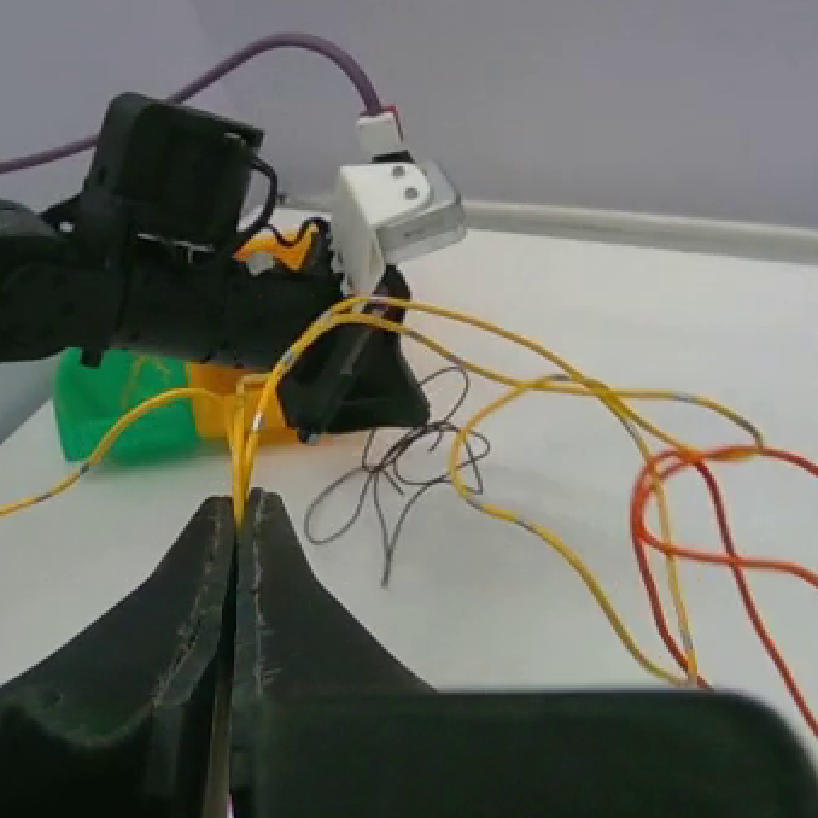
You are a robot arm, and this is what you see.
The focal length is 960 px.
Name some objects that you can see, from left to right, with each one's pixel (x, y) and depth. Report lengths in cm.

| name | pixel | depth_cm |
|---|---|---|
| green plastic container | [88, 401] | 76.7 |
| black wire | [387, 466] | 64.2 |

